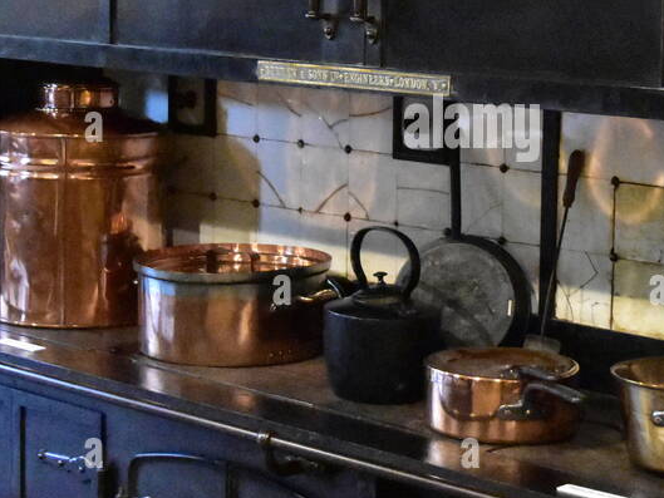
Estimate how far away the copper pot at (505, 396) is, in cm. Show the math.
Endpoints: (425, 396), (584, 396)
Physical size ~ 31.9 cm
Size in the image = 584 - 425 = 159 px
Focal length ~ 1770 px
Distance from the camera = focal length * physical size / size in the image = 1770 * 31.9 / 159 = 355.1 cm
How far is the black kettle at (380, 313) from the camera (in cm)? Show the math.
Endpoints: (381, 225), (381, 405)
Physical size ~ 38.9 cm
Size in the image = 405 - 225 = 180 px
Distance from the camera = focal length * physical size / size in the image = 1770 * 38.9 / 180 = 382.5 cm
